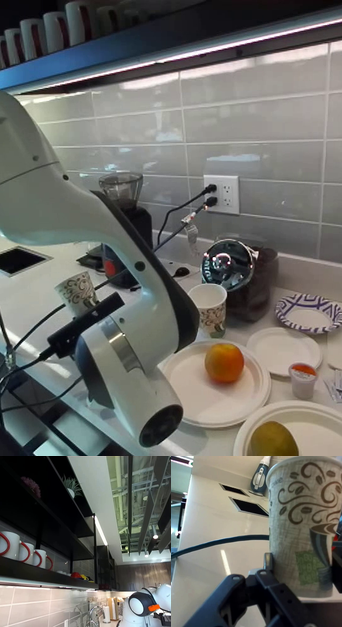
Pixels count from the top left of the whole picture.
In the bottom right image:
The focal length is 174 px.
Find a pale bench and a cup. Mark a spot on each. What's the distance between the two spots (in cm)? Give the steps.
Pale bench: at (215, 522), depth ≈ 53.5 cm
Cup: at (303, 527), depth ≈ 13.5 cm
Offset across the image ≈ 19.6 cm
Depth offset = 53.5 - 13.5 = 40.0 cm
Distance = sqrt(offset across the image^2 + depth offset^2) = sqrt(19.6^2 + 40.0^2) = 44.5 cm
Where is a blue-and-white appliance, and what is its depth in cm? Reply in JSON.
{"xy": [259, 480], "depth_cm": 144.2}
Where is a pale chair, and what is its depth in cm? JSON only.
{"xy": [173, 475], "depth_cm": 260.3}
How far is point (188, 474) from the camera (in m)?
2.65
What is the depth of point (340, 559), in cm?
14.7
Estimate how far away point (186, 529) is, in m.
0.43
